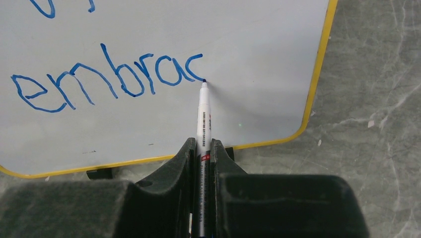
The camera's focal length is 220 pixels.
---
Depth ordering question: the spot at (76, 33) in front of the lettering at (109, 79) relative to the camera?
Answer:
yes
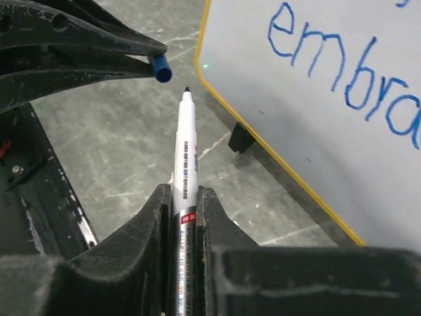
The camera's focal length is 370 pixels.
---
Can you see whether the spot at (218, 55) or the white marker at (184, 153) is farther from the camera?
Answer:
spot at (218, 55)
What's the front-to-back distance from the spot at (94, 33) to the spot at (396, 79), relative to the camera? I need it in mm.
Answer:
39
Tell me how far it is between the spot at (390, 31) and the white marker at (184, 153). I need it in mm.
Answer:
160
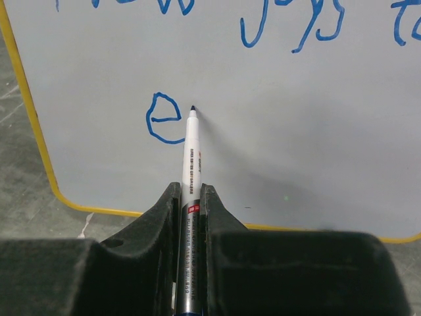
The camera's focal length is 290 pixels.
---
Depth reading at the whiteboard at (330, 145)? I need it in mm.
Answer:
211
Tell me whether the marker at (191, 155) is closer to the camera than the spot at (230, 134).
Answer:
yes
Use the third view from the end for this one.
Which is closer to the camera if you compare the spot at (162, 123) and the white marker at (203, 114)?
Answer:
white marker at (203, 114)
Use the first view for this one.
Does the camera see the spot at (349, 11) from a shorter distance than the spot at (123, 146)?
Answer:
no
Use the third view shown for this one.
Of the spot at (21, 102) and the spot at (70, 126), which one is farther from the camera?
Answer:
spot at (21, 102)
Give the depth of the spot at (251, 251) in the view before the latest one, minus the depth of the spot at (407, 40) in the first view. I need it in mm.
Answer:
-271
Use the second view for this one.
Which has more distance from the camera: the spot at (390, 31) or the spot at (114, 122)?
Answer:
spot at (114, 122)
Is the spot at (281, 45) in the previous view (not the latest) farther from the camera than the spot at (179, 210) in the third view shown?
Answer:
yes
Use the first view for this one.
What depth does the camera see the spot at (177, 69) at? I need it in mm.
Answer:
179
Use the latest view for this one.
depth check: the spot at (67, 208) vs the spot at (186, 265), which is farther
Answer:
spot at (67, 208)
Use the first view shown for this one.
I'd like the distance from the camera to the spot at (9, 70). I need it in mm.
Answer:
169
